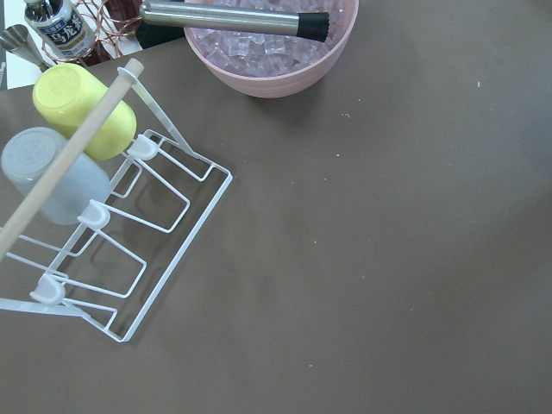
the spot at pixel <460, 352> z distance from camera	17.2 inches
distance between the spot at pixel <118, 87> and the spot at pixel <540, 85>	22.8 inches
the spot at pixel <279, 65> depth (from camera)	18.3 inches
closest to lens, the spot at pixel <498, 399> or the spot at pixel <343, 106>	the spot at pixel <498, 399>
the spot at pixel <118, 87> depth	10.9 inches
